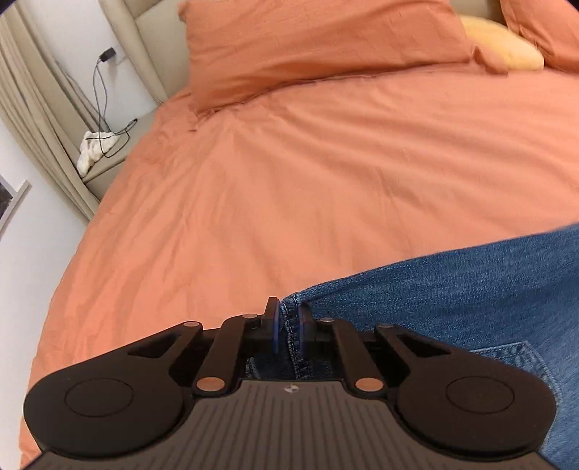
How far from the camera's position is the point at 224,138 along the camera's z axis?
460 millimetres

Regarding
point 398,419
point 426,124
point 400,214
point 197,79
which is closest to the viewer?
point 398,419

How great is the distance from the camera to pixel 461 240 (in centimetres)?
20.3

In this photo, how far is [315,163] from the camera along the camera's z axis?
328 mm

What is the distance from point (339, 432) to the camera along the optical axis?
4.4 centimetres

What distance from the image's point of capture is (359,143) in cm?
32.1

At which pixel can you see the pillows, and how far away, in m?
(318,47), 0.413 m

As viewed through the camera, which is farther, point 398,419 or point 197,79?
point 197,79

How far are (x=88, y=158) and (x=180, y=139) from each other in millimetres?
754

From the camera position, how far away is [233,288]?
266 mm

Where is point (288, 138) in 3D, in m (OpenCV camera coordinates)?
(0.004, -0.155, 0.383)

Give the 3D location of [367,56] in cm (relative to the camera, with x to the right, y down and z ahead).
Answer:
(15.6, -35.1, 40.0)

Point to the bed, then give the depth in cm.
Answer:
(253, 188), 34.4 cm

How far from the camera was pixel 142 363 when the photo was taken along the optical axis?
6.2 cm

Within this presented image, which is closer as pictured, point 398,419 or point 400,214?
point 398,419

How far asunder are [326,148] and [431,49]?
13.00 inches

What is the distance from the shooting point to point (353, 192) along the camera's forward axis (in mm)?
279

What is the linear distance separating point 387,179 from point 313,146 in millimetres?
122

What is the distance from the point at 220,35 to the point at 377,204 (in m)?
0.543

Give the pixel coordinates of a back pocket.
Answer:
[520,357]

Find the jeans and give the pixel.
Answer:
(452, 289)
